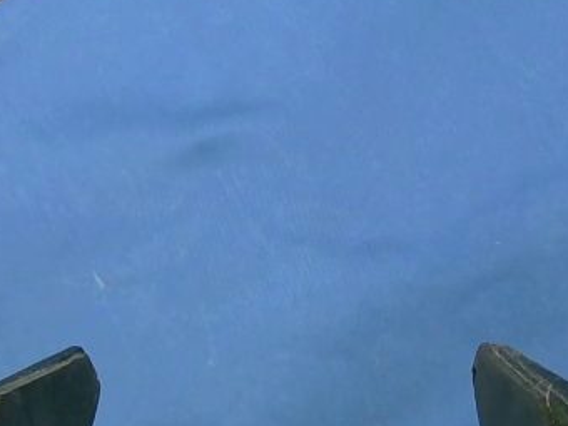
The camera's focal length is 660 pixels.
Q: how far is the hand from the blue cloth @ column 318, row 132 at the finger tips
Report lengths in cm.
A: 15.6 centimeters.
